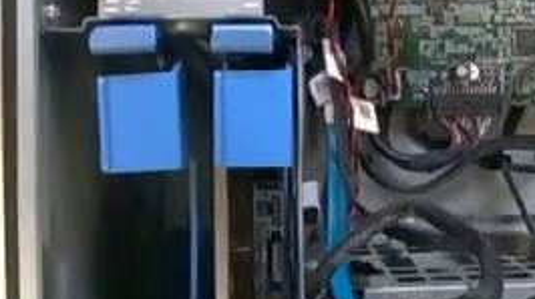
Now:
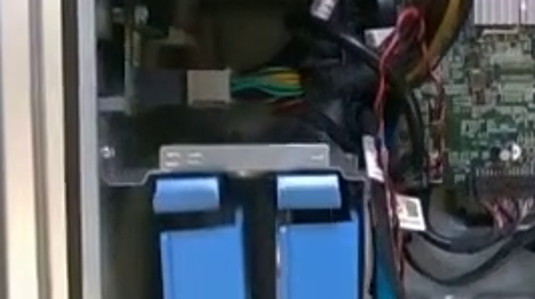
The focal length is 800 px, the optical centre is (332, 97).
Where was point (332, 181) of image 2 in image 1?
[266, 29]
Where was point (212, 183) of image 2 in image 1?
[150, 29]
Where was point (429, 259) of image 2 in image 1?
[386, 172]
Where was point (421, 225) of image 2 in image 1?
[374, 129]
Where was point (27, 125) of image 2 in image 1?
out of view
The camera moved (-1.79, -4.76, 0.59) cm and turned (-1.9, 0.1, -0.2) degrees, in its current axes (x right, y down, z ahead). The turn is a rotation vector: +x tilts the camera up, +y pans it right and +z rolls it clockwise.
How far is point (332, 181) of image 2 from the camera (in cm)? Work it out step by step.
In image 1: (266, 29)
Lens distortion: small
Corrected for the turn = (266, 29) rotated by (1.9, -0.1, 0.2) degrees = (265, 2)
Parallax in y = 2 - 181 = -179 px
Pixels from centre = 2 - 97 = -95 px
Depth = (focal length * move down - pixels from centre * move ahead) / parallax = (800 * (-4.76) - (-95) * 0.59) / (-179) = (-3808 - (-56.05)) / (-179) = -3751.95 / (-179) = 21.0 cm
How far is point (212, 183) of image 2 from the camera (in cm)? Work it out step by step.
In image 1: (150, 29)
Lens distortion: small
Corrected for the turn = (150, 29) rotated by (1.9, -0.1, 0.2) degrees = (148, 2)
Parallax in y = 2 - 183 = -181 px
Pixels from centre = 2 - 97 = -95 px
Depth = (focal length * move down - pixels from centre * move ahead) / parallax = (800 * (-4.76) - (-95) * 0.59) / (-181) = (-3808 - (-56.05)) / (-181) = -3751.95 / (-181) = 20.7 cm
